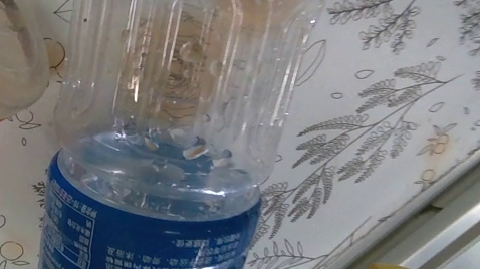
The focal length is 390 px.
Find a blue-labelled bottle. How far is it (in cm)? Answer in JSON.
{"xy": [198, 1], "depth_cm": 13.5}
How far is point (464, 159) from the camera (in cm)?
17.1
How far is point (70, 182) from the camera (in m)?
0.097
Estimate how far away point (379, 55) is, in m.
0.150
